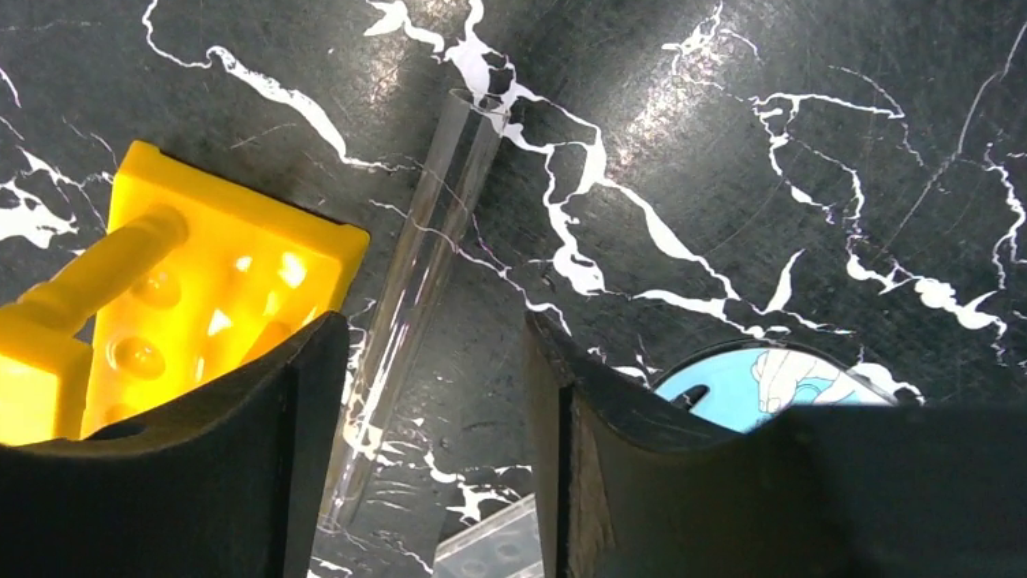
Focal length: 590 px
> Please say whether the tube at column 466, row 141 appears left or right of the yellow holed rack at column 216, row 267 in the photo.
right
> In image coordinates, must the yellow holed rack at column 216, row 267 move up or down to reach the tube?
up
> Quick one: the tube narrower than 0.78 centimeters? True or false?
false
